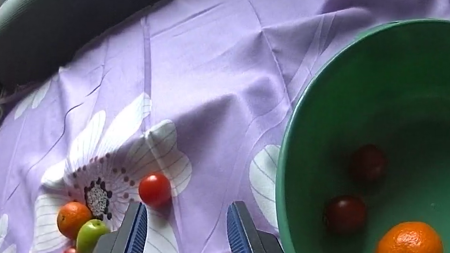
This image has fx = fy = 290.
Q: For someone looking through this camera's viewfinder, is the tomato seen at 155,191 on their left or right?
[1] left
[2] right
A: [1] left
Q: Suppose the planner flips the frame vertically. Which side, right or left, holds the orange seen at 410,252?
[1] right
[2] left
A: [1] right
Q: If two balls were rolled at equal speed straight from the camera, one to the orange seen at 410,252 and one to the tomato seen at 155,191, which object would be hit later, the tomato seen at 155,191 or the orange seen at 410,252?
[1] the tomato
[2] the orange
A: [1] the tomato
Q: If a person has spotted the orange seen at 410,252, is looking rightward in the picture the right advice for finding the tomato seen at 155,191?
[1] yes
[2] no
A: [2] no
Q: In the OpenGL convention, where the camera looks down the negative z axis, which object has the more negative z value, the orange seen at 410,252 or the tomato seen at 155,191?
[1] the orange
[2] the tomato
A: [2] the tomato
